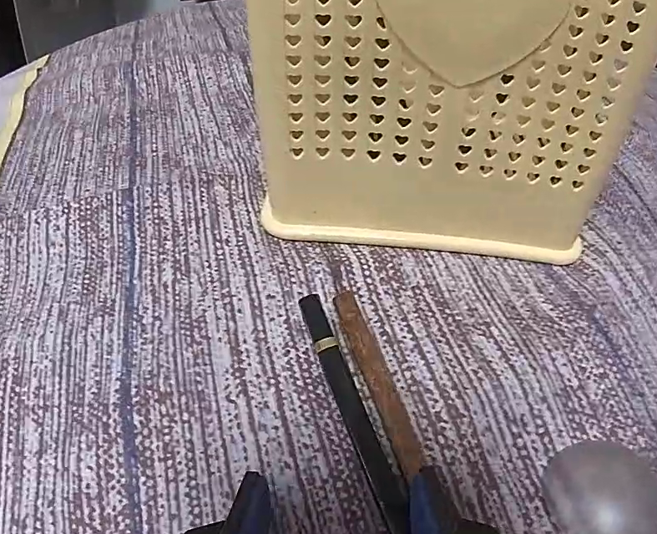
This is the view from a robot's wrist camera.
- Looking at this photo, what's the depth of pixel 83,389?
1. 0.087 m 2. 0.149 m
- 2. 0.149 m
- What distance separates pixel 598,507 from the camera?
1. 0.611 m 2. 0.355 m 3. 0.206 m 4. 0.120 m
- 4. 0.120 m
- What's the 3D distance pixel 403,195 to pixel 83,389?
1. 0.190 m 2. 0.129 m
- 2. 0.129 m
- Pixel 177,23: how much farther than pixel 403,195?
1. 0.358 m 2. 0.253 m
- 2. 0.253 m
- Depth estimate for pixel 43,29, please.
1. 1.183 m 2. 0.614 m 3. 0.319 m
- 2. 0.614 m
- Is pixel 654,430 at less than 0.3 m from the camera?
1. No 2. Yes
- 2. Yes
